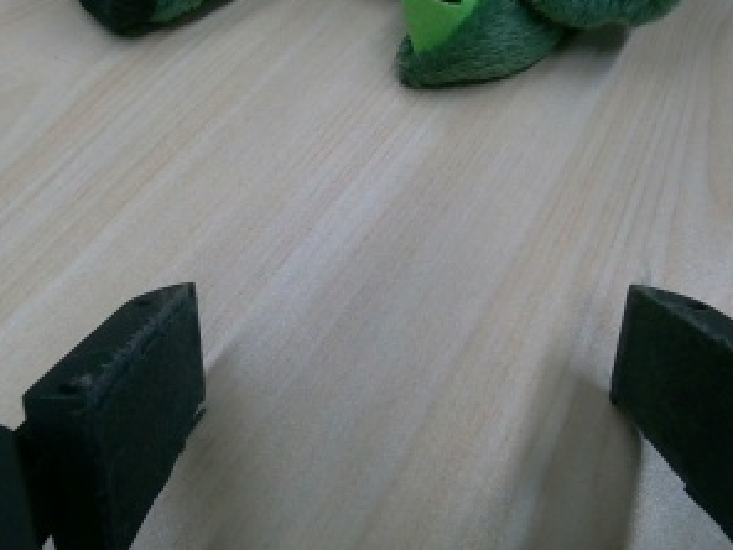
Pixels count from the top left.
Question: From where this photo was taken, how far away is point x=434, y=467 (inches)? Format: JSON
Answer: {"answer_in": 3.8}

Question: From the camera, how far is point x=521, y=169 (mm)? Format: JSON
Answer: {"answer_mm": 130}

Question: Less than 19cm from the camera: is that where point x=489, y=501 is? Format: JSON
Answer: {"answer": true}

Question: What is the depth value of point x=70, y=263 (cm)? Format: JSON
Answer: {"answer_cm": 11.7}

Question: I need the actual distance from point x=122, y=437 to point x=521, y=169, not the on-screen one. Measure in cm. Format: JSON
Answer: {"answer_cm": 10.5}

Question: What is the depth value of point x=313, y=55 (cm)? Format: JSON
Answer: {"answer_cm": 14.9}

